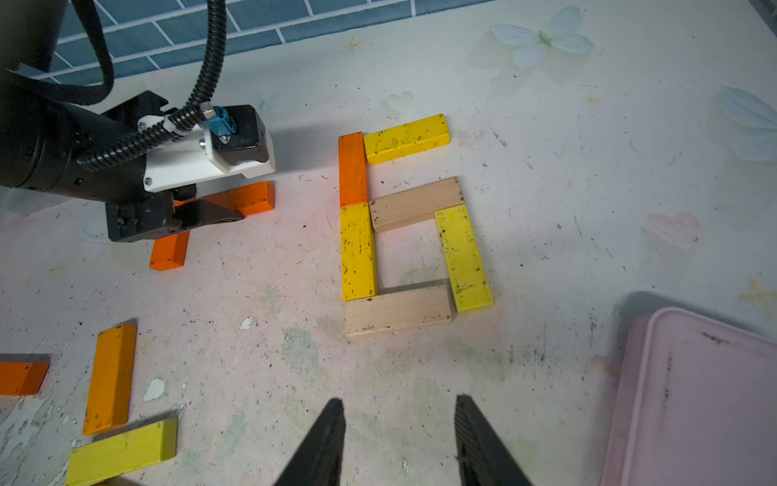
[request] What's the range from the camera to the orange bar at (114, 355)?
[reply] Close to 10.4 inches.
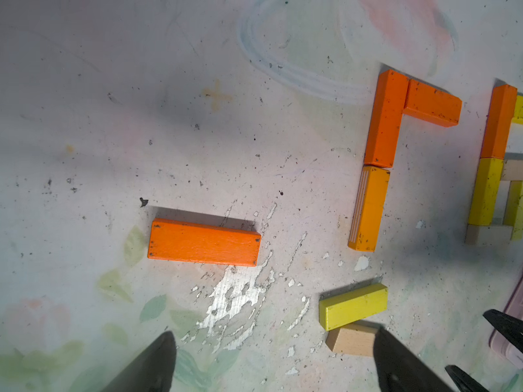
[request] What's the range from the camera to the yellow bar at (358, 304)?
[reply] Close to 10.0 inches.
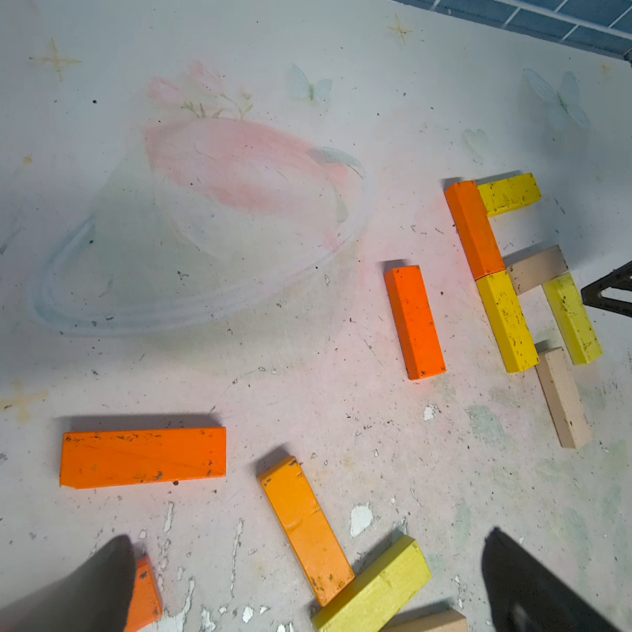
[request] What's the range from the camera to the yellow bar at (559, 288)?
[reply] Close to 14.4 inches.
